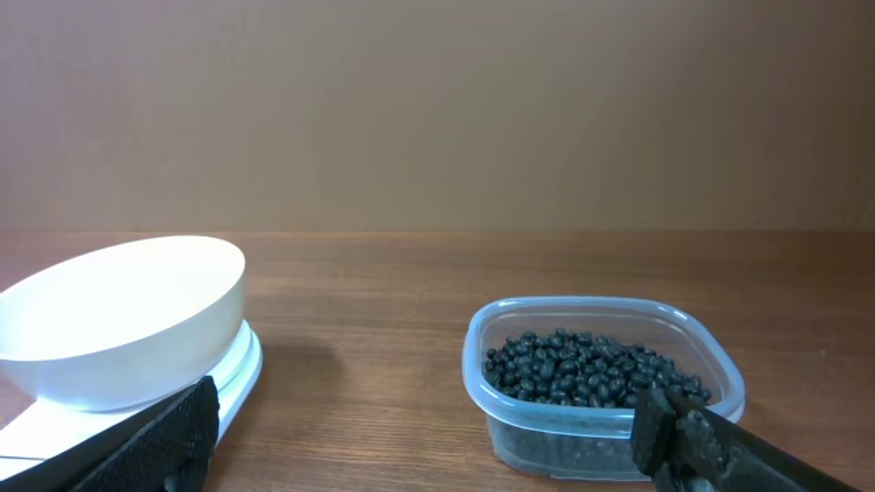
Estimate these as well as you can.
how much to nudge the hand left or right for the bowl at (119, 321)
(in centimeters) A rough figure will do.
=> 27 centimeters to the left
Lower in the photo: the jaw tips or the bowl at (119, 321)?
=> the jaw tips
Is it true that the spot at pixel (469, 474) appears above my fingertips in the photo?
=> no
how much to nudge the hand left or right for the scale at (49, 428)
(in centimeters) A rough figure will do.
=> 27 centimeters to the left
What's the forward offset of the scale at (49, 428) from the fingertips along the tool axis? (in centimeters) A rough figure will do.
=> 15 centimeters
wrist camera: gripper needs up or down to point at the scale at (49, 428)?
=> down
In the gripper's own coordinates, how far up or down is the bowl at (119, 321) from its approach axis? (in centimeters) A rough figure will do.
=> 14 centimeters down
